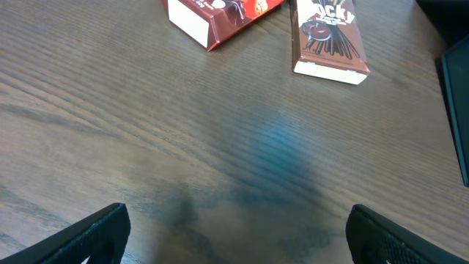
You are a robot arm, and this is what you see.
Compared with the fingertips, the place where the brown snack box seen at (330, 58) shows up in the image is higher.
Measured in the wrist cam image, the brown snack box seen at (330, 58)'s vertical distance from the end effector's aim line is 1.3 inches up.
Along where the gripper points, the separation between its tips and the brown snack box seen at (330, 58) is 6.9 inches.
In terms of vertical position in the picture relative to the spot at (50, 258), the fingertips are further up.
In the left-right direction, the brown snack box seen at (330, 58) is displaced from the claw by 3.7 inches right.
